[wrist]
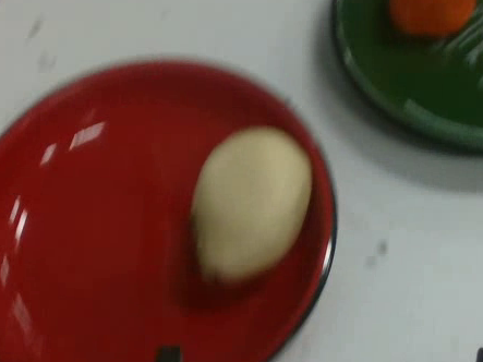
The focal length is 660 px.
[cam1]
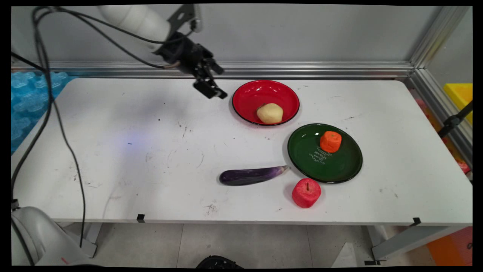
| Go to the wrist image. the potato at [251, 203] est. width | 0.07 metres |
